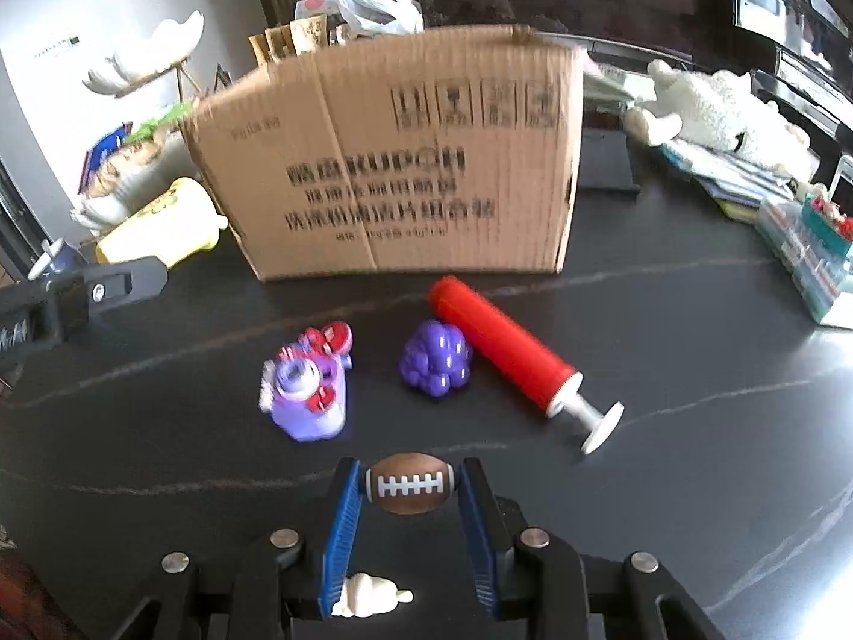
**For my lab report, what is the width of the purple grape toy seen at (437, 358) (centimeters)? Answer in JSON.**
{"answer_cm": 3.7}

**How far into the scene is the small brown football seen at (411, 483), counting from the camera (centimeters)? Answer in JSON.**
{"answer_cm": 11.0}

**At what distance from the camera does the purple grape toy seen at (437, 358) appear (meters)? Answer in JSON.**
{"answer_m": 0.185}

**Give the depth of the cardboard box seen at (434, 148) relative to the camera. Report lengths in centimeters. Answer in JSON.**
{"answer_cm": 17.0}

